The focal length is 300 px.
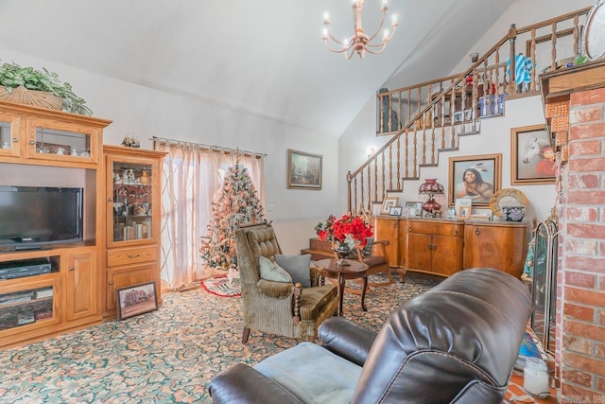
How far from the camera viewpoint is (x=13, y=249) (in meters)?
2.68

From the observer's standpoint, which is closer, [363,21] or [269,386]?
[269,386]

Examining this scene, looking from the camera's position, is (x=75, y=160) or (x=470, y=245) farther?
(x=470, y=245)

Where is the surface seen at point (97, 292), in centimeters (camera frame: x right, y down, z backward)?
(-208, 92, -306)

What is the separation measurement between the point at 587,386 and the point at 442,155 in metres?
4.06

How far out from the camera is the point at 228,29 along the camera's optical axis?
12.6 ft

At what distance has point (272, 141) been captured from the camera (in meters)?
5.61

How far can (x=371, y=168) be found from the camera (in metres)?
5.87

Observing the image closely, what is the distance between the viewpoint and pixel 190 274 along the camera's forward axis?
440 cm

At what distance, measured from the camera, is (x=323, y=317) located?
2656 mm

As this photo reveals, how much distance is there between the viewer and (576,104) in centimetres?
119

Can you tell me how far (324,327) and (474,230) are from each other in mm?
3294

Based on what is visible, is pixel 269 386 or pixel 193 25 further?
pixel 193 25

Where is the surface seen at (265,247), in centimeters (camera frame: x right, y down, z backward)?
(-37, 45, -300)

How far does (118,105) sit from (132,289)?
224 cm

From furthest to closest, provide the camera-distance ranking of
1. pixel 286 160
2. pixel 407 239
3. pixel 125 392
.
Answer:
pixel 286 160 > pixel 407 239 > pixel 125 392

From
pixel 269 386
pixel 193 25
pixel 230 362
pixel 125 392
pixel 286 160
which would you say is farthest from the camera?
pixel 286 160

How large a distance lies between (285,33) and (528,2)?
513cm

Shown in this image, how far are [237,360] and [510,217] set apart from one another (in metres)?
3.78

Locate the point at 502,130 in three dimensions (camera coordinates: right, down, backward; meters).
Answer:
(2.81, -1.01, -4.22)

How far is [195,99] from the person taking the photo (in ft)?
14.7

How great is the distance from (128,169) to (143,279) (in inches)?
49.7

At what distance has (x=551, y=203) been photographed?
155 inches
